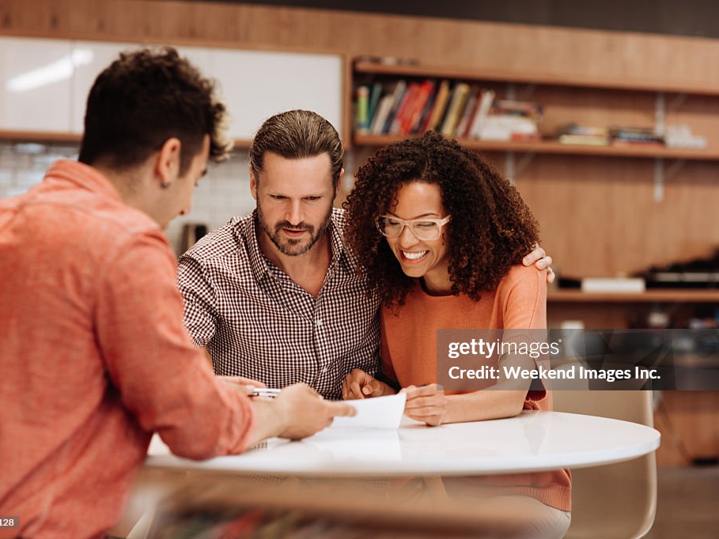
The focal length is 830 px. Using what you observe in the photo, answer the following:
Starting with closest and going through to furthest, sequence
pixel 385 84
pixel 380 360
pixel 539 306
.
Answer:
pixel 539 306, pixel 380 360, pixel 385 84

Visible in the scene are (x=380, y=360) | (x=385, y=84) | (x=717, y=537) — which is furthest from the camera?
(x=385, y=84)

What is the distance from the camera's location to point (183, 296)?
209 centimetres

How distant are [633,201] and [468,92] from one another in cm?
131

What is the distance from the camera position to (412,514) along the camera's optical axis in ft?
3.30

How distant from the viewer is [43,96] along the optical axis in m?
4.22

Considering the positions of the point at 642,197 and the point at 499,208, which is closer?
the point at 499,208

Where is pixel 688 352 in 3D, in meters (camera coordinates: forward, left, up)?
(4.94, -1.95, -0.50)

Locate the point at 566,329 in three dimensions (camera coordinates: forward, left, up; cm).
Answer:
(458, -114, -33)

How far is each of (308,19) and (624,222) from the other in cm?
227

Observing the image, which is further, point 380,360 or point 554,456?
point 380,360

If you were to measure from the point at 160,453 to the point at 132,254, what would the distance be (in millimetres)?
417

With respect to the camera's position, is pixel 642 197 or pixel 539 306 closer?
pixel 539 306

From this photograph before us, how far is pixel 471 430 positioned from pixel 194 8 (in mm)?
3544

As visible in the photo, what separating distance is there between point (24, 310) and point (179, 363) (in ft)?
0.76

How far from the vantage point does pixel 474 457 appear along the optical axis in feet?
4.72

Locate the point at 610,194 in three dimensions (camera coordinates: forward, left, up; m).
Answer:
(5.11, -1.54, 0.46)

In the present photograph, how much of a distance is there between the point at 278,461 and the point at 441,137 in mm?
1102

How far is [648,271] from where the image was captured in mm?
5075

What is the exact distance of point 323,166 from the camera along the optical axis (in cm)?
213

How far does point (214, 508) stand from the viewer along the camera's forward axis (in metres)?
1.09

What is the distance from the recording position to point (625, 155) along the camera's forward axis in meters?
5.07

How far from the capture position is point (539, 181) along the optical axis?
4999 millimetres
